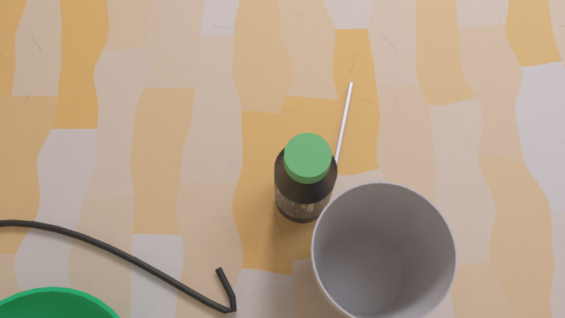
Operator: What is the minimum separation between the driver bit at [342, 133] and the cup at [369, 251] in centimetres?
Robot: 5.1
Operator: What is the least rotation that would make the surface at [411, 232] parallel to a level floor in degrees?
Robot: 80
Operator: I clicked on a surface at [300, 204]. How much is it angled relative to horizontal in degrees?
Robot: 89
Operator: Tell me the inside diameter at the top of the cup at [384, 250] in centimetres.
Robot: 8.5
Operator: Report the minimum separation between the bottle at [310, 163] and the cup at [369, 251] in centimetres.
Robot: 1.0
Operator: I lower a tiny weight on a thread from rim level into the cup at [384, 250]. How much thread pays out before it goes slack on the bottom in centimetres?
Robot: 8.5
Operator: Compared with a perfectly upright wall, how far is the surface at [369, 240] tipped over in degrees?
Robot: 90
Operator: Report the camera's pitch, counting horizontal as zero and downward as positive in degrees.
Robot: 69
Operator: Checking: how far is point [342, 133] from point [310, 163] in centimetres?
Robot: 11.2
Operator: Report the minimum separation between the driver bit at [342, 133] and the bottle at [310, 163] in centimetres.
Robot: 1.3
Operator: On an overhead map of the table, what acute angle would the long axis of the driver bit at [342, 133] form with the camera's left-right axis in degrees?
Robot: 77
